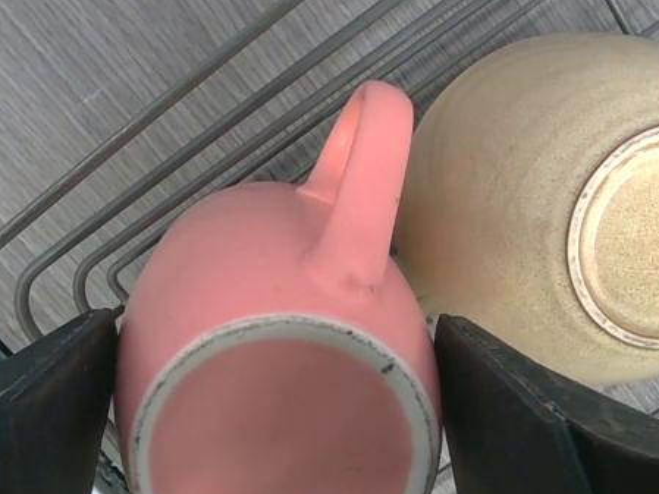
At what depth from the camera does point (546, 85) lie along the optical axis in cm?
17.1

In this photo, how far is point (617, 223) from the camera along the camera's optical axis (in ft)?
0.530

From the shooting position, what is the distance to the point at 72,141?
8.86 inches

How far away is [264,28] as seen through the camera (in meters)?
0.227

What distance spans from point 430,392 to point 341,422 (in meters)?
0.017

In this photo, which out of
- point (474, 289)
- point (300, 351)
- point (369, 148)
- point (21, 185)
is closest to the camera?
point (300, 351)

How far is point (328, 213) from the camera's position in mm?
130

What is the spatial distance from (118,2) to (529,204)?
6.18 inches

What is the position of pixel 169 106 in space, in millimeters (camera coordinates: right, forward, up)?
(-59, 227, 51)

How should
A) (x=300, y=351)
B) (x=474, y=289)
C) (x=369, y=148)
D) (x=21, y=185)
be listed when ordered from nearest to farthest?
1. (x=300, y=351)
2. (x=369, y=148)
3. (x=474, y=289)
4. (x=21, y=185)

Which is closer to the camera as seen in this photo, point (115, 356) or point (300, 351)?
point (300, 351)

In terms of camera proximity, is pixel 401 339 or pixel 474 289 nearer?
pixel 401 339

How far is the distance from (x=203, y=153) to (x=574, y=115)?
12.7 centimetres

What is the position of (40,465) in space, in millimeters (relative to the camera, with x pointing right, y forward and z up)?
(-47, 99, -36)

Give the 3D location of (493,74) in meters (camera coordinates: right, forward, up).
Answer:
(0.048, 0.190, 0.051)

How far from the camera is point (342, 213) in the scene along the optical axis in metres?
0.119

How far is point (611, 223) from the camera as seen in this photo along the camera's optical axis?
0.161 meters

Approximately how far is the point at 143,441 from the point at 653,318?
132 mm

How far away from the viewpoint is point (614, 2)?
0.240 metres

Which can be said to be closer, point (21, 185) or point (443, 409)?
point (443, 409)

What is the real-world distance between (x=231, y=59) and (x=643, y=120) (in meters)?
0.136

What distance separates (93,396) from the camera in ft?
0.417

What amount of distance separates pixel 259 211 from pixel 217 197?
18 millimetres
